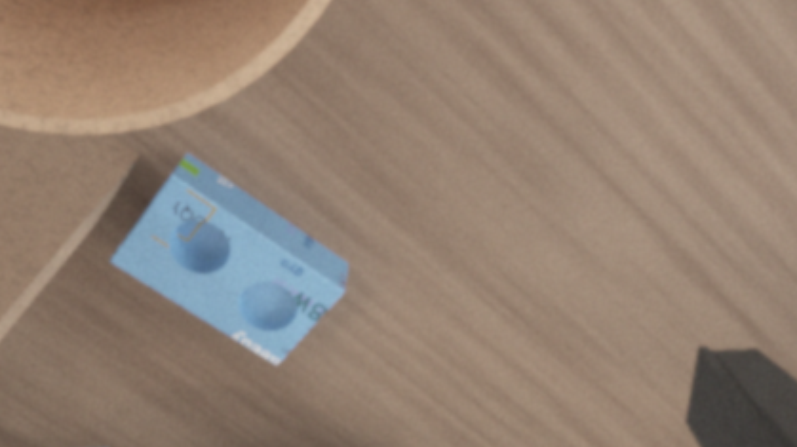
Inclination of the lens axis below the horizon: 63 degrees
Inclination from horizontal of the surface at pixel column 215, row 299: 0 degrees
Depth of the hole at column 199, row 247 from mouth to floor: 0.008 m
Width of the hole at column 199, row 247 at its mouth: 0.018 m
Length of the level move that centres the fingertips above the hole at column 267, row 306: 0.068 m
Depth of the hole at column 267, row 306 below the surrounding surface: 0.005 m
